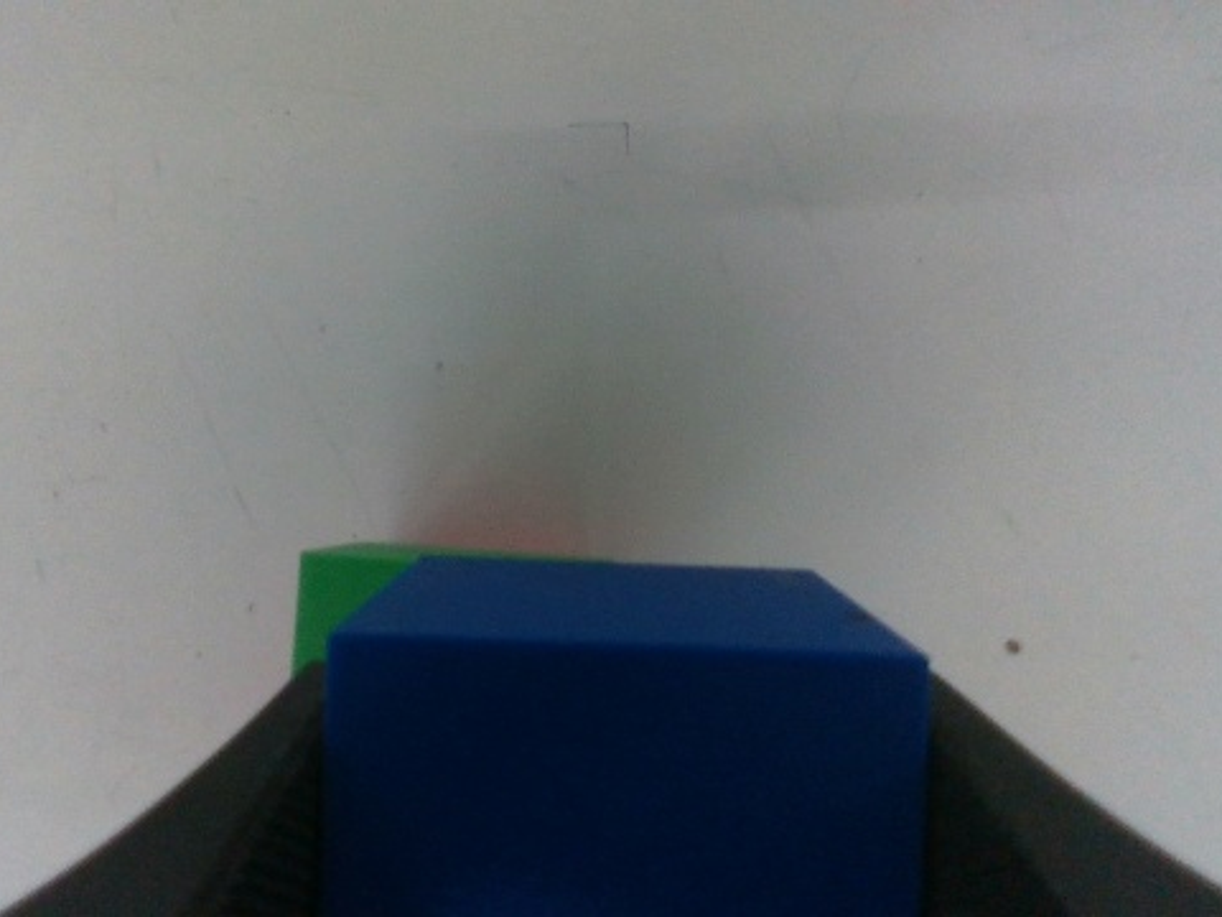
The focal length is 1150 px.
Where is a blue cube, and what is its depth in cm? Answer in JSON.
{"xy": [630, 734], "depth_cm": 9.2}
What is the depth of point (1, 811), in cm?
26.5
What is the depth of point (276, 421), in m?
0.274
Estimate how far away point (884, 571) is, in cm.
27.2
